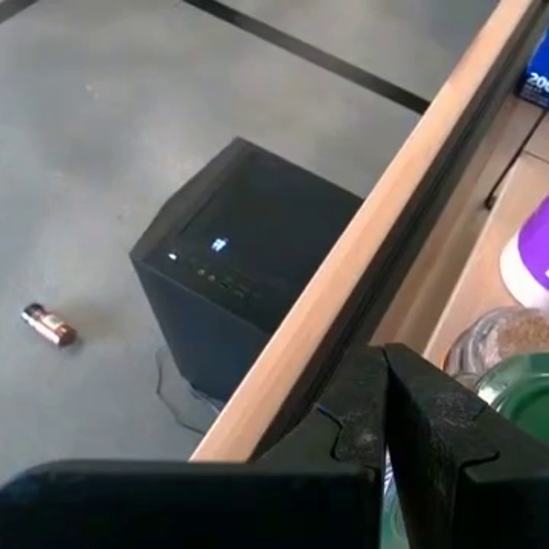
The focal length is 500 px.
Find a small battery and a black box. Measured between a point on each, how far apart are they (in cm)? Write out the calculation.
Small battery: at (48, 324), depth: about 92.7 cm
Black box: at (241, 250), depth: about 54.5 cm
Offset in the image plane: about 45.2 cm
Depth offset = 92.7 - 54.5 = 38.2 cm
Straight-line distance = sqrt(offset in the image plane^2 + depth offset^2) = sqrt(45.2^2 + 38.2^2) = 59.2 cm
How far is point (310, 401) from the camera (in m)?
0.211
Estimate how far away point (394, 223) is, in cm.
26.2
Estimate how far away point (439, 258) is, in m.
0.261
